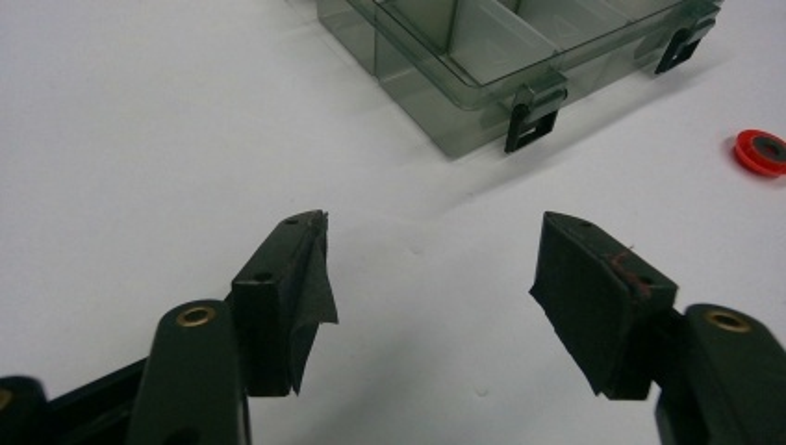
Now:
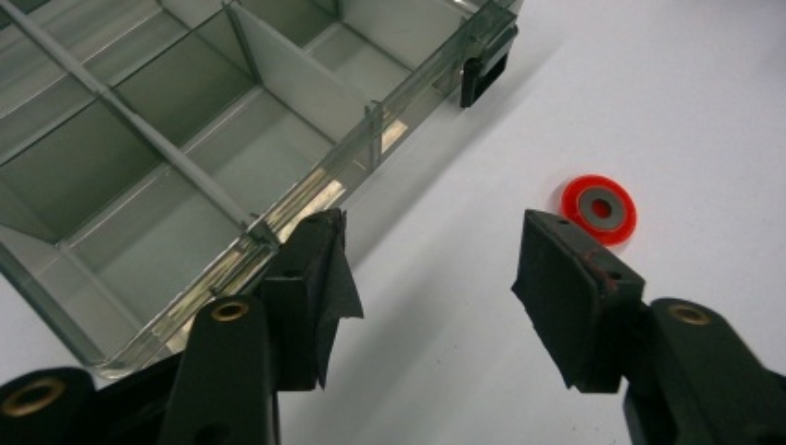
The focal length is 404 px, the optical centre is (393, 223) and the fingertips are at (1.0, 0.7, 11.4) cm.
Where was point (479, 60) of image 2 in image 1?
[689, 30]
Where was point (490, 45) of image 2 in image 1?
[699, 22]
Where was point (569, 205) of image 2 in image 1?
[743, 144]
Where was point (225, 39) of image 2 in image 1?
out of view
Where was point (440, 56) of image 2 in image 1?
[659, 18]
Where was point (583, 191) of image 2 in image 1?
[753, 137]
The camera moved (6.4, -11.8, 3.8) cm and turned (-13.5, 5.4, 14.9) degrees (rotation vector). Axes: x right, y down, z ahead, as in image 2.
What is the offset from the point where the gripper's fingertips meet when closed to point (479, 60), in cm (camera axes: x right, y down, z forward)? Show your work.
Match in image 1: (689, 30)
Lens distortion: small
Corrected for the turn = (689, 30) rotated by (13.5, -5.4, -14.9) degrees = (603, -165)
Disparity in y = -165 - 60 = -225 px
Pixels from centre = -165 - 223 = -388 px
Depth = (focal length * move down - pixels from centre * move ahead) / disparity = (404 * (-11.8) - (-388) * 3.8) / (-225) = (-4767.2 - (-1474.4)) / (-225) = -3292.8 / (-225) = 14.6 cm
Right of the camera = (x - centre x) * depth / focal length = (479 - 393) * 14.6 / 404 = 3.1 cm
Down from the camera = (y - centre y) * depth / focal length = (60 - 223) * 14.6 / 404 = -5.9 cm
Offset = (right, down, depth) - fingertips = (3.1, -5.9, 14.6) - (1.0, 0.7, 11.4) = (2.1, -6.6, 3.2) cm
Between the fingers? no
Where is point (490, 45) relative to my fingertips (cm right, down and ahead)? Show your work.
Match in image 1: (699, 22)
Lens distortion: small
Corrected for the turn = (699, 22) rotated by (13.5, -5.4, -14.9) degrees = (612, -177)
Disparity in y = -177 - 45 = -222 px
Pixels from centre = -177 - 223 = -400 px
Depth = (focal length * move down - pixels from centre * move ahead) / disparity = (404 * (-11.8) - (-400) * 3.8) / (-222) = (-4767.2 - (-1520)) / (-222) = -3247.2 / (-222) = 14.6 cm
Right of the camera = (x - centre x) * depth / focal length = (490 - 393) * 14.6 / 404 = 3.5 cm
Down from the camera = (y - centre y) * depth / focal length = (45 - 223) * 14.6 / 404 = -6.4 cm
Offset = (right, down, depth) - fingertips = (3.5, -6.4, 14.6) - (1.0, 0.7, 11.4) = (2.5, -7.1, 3.2) cm
Between the fingers? no
